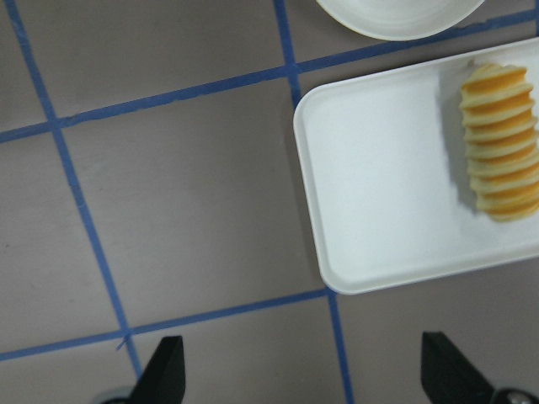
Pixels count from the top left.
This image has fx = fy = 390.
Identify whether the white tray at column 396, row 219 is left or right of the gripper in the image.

Right.

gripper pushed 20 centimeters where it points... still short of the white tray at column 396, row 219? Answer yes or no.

Yes.

